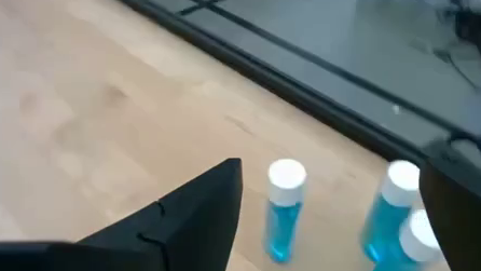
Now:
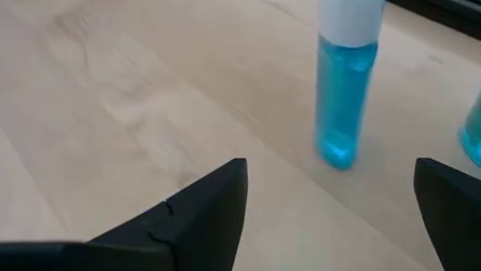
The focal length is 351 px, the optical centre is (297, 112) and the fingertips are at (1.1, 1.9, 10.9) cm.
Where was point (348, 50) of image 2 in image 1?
[285, 208]
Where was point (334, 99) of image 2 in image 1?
[276, 229]
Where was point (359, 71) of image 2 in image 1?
[291, 216]
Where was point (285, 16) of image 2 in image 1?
[243, 133]
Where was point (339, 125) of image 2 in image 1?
[278, 244]
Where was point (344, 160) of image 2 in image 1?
[282, 258]
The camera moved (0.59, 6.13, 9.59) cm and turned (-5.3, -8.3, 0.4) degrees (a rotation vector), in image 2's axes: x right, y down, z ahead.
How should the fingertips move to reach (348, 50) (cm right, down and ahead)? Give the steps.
In image 1: (285, 208)
Lens distortion: small
With the camera's turn undone = (285, 208) rotated by (5.3, 8.3, -0.4) degrees = (336, 174)
Disparity in y = 174 - 50 = 124 px
Pixels from centre = 174 - 112 = 62 px
Depth = (focal length * move down - pixels from centre * move ahead) / disparity = (351 * 6.13 - 62 * 9.59) / 124 = (2151.63 - 594.58) / 124 = 1557.05 / 124 = 12.6 cm
Right of the camera = (x - centre x) * depth / focal length = (348 - 297) * 12.6 / 351 = 1.8 cm
Down from the camera = (y - centre y) * depth / focal length = (50 - 112) * 12.6 / 351 = -2.2 cm
From the fingertips = (right, down, depth) - fingertips = (1.8, -2.2, 12.6) - (1.1, 1.9, 10.9) = (0.7, -4.1, 1.7) cm
Is that point where the fingertips would close? no
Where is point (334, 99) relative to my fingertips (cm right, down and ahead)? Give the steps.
In image 1: (276, 229)
Lens distortion: small
With the camera's turn undone = (276, 229) rotated by (5.3, 8.3, -0.4) degrees = (328, 194)
Disparity in y = 194 - 99 = 95 px
Pixels from centre = 194 - 112 = 82 px
Depth = (focal length * move down - pixels from centre * move ahead) / disparity = (351 * 6.13 - 82 * 9.59) / 95 = (2151.63 - 786.38) / 95 = 1365.25 / 95 = 14.4 cm
Right of the camera = (x - centre x) * depth / focal length = (334 - 297) * 14.4 / 351 = 1.5 cm
Down from the camera = (y - centre y) * depth / focal length = (99 - 112) * 14.4 / 351 = -0.5 cm
From the fingertips = (right, down, depth) - fingertips = (1.5, -0.5, 14.4) - (1.1, 1.9, 10.9) = (0.4, -2.4, 3.5) cm
Is that point where the fingertips would close? no
